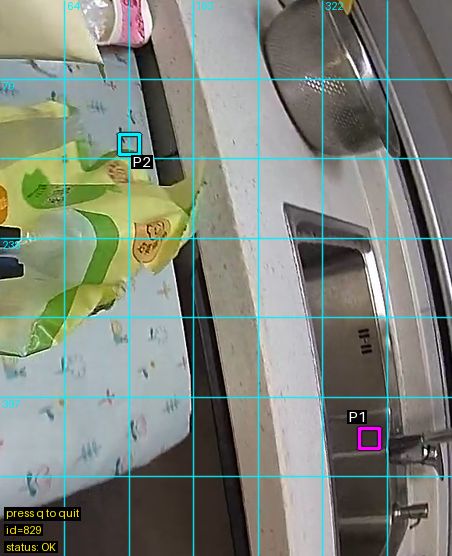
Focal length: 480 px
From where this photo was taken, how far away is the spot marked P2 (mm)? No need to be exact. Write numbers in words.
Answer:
four hundred five millimetres
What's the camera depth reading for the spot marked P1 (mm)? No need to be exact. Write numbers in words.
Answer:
eight hundred millimetres
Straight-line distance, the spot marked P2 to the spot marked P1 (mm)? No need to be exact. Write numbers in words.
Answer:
six hundred fifty-five millimetres
